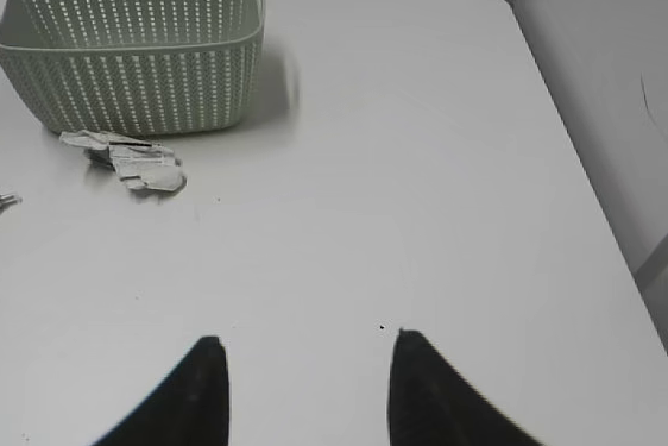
### Does the basket at (132, 66) lie within pixel columns 0 to width / 2?
Options: no | yes
yes

### Is the basket at (132, 66)'s pixel x-coordinate greater than half the image width?
Options: no | yes
no

